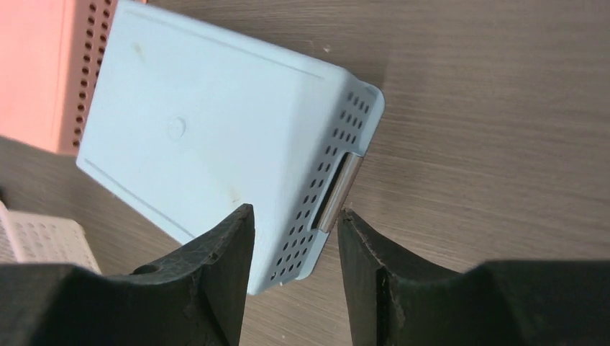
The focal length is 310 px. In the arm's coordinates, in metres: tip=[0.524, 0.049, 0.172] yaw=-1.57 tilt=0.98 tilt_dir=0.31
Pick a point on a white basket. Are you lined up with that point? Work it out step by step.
White basket: pixel (229, 119)
Where the gripper would land if lowered straight down: (367, 201)
Gap right in the picture ≈ -0.096 m
Gap up in the picture ≈ 0.070 m
Picture right, in the arm's axes = (cos(yaw), sin(yaw)) = (cos(-1.57), sin(-1.57)) = (0.001, -1.000)
Picture up, in the arm's axes = (-sin(yaw), cos(yaw)) = (1.000, 0.001)
Move = gap right × picture right + gap up × picture up = -0.096 × (0.001, -1.000) + 0.070 × (1.000, 0.001) = (0.070, 0.096) m
New position = tip + move = (0.524, 0.049) + (0.070, 0.096) = (0.594, 0.145) m
Length of the move = √(0.070² + 0.096²) = 0.119 m
Lined up (within 0.02 m)? 0.119 ≥ 0.02, so no
